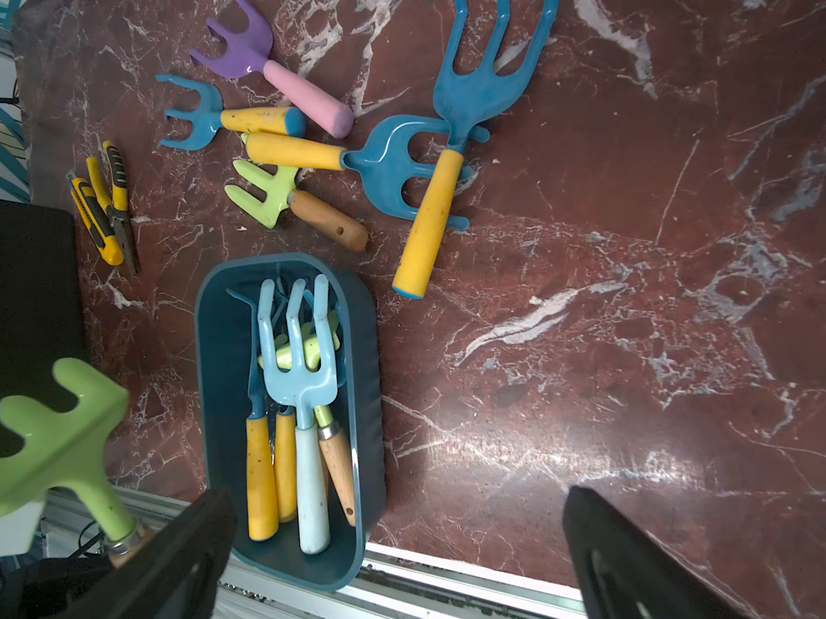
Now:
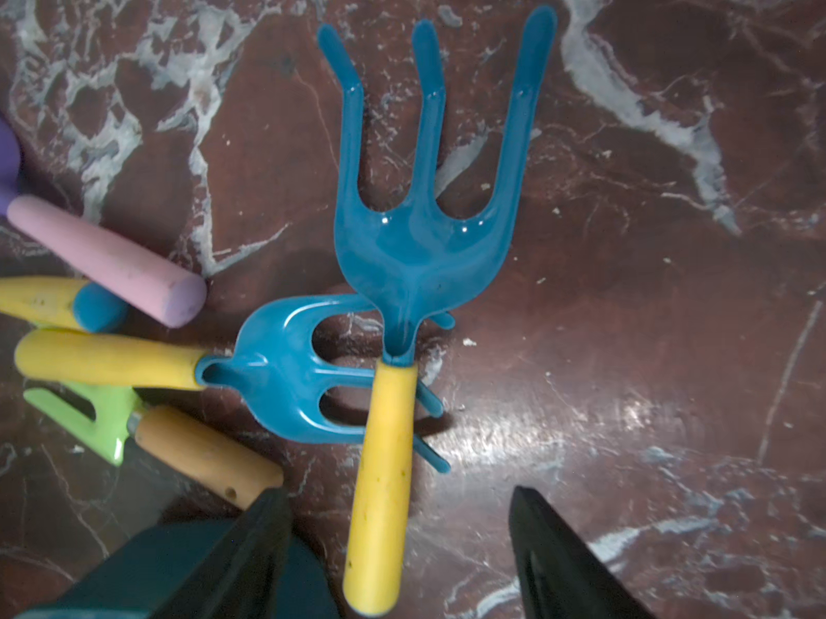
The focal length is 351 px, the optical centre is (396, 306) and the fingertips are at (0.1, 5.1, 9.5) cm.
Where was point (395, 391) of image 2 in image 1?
[450, 162]
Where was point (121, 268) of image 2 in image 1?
[315, 97]
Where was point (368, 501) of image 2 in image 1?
[419, 222]
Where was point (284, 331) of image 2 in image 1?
[395, 135]
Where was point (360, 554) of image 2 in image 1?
[409, 254]
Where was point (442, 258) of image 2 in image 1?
[489, 98]
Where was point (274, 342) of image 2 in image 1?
[388, 142]
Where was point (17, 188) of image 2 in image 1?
[269, 57]
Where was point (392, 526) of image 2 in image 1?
[431, 238]
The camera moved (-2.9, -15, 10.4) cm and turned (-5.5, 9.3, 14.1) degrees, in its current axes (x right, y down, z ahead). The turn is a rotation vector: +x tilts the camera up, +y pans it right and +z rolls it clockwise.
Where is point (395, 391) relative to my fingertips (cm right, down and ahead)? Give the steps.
In image 1: (450, 162)
Lens distortion: small, but non-square pixels can throw off triangulation
Depth by eye ~ 13.7 cm
Right of the camera ~ 0.0 cm
Down from the camera ~ 3.1 cm
Offset = (right, down, depth) - fingertips = (0.0, 3.1, 13.7) - (0.1, 5.1, 9.5) = (-0.1, -2.0, 4.2) cm
Would the fingertips close on that exact spot? no
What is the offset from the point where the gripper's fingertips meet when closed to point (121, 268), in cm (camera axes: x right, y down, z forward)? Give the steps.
In image 1: (315, 97)
Lens distortion: small, but non-square pixels can throw off triangulation
Depth by eye ~ 16.3 cm
Right of the camera ~ -12.8 cm
Down from the camera ~ -1.6 cm
Offset = (right, down, depth) - fingertips = (-12.8, -1.6, 16.3) - (0.1, 5.1, 9.5) = (-12.9, -6.7, 6.8) cm
Would the fingertips close on that exact spot? no
